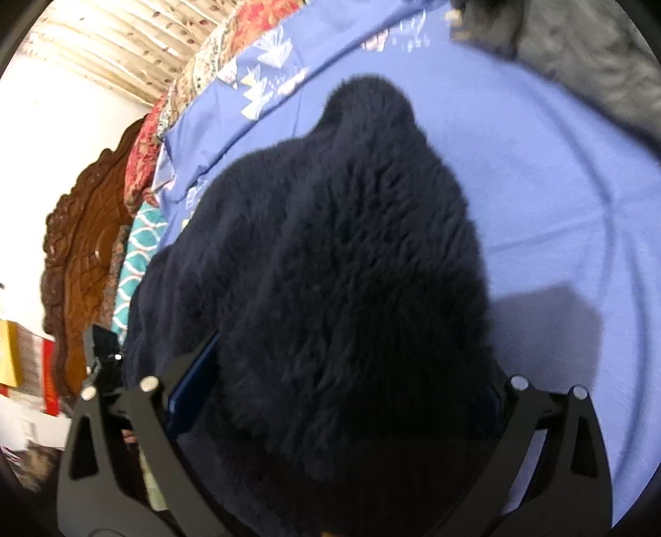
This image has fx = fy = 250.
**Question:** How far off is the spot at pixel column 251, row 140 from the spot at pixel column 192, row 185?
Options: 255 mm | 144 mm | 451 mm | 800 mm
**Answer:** 255 mm

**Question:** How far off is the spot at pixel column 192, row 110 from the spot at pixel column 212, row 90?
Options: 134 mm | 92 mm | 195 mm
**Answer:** 92 mm

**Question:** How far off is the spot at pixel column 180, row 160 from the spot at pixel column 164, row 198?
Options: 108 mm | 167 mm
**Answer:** 167 mm

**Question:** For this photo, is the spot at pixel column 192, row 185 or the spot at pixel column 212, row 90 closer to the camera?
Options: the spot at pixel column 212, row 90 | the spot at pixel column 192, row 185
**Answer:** the spot at pixel column 212, row 90

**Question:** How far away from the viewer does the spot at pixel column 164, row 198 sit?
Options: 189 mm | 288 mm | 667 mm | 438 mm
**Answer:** 667 mm

